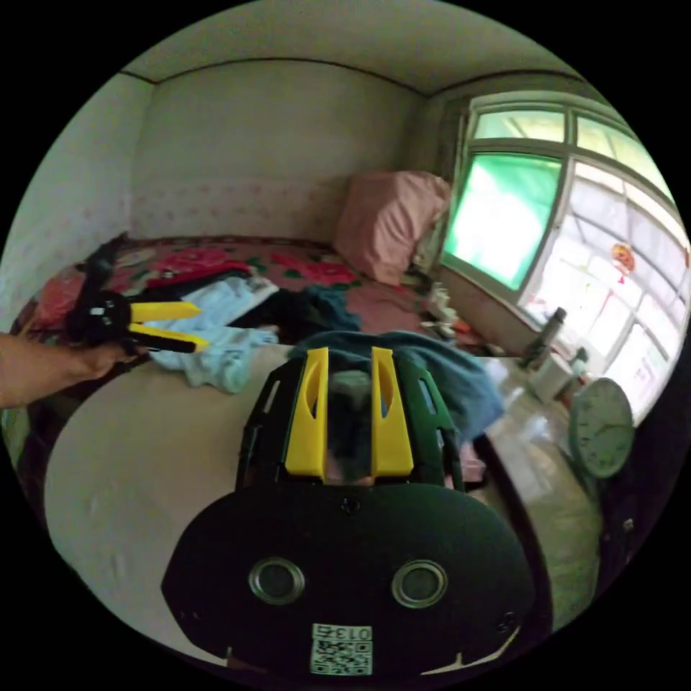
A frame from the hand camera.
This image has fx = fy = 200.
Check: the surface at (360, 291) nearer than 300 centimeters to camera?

yep

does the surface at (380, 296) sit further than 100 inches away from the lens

nope

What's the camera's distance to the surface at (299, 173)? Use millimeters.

1560 millimeters

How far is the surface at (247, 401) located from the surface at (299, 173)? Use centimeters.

229.7 centimeters

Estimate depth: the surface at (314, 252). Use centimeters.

173.4 centimeters

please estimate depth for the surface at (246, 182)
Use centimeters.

147.8 centimeters

